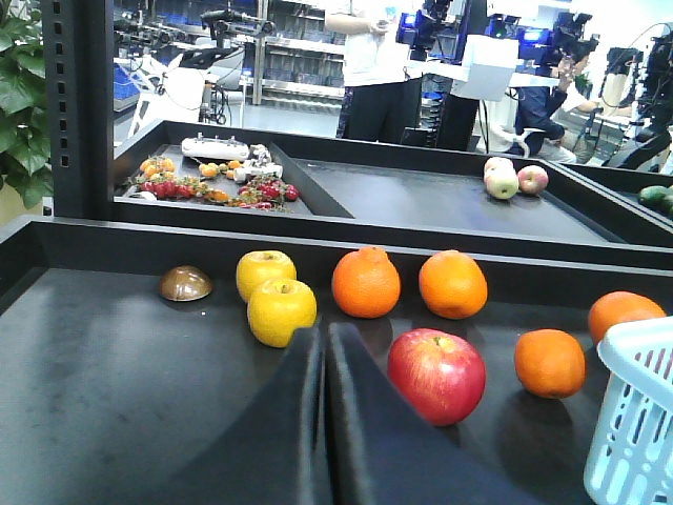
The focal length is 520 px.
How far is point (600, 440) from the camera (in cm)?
44.1
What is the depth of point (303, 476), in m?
0.063
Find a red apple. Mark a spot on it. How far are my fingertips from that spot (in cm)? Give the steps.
Where the fingertips would meet: at (328, 360), depth ≈ 12.0 cm
Red apple: at (533, 179), depth ≈ 143.7 cm
Ahead = object depth - fingertip depth = 143.7 - 12.0 = 131.7 cm
Right of the fingertips ≈ 56.5 cm
Down from the fingertips ≈ -17.0 cm
Total distance = sqrt(ahead^2 + right^2 + down^2) = sqrt(131.7^2 + 56.5^2 + (-17.0)^2) = 144.3 cm
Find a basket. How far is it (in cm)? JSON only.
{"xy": [629, 462], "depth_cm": 41.8}
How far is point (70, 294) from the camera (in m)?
0.666
